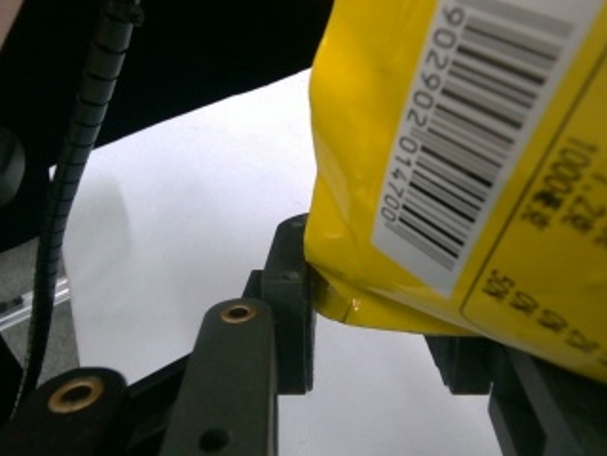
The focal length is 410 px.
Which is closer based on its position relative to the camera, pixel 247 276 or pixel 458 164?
pixel 458 164

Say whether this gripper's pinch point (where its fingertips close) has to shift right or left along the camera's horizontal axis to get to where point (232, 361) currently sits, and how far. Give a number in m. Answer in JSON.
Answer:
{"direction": "left", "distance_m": 0.028}

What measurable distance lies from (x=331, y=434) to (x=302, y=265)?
0.443ft

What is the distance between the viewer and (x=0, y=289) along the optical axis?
4.024 ft

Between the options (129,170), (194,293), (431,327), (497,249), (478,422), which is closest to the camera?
(497,249)

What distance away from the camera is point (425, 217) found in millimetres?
61

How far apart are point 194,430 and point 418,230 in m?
0.041

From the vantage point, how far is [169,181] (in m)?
0.347

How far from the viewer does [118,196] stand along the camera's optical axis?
34.5 centimetres

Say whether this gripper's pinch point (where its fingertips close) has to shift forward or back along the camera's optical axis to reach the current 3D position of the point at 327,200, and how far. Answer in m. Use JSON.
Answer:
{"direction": "back", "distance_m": 0.032}

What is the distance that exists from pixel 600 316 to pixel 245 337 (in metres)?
0.054

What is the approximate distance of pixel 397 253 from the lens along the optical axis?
0.219 feet

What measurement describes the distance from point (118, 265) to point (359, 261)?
0.258 meters

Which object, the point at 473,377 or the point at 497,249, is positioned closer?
the point at 497,249

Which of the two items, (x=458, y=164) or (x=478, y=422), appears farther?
(x=478, y=422)

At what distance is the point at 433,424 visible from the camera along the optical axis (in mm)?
182

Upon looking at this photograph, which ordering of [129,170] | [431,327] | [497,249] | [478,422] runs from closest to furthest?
[497,249] < [431,327] < [478,422] < [129,170]

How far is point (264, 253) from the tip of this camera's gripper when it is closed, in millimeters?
168

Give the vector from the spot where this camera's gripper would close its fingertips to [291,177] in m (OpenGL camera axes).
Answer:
(-0.026, 0.045, -0.210)

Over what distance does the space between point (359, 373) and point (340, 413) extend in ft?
0.070

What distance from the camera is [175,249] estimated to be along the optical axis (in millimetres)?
291

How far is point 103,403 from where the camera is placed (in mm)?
60

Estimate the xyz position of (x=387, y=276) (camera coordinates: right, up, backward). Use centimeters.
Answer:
(1.5, -0.8, -7.0)

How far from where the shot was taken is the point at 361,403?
195 millimetres

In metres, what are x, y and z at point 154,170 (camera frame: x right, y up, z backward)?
(-0.126, 0.049, -0.361)

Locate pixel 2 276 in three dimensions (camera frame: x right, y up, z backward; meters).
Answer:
(-0.847, -0.137, -1.224)

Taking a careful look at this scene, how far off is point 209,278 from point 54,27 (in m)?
0.776
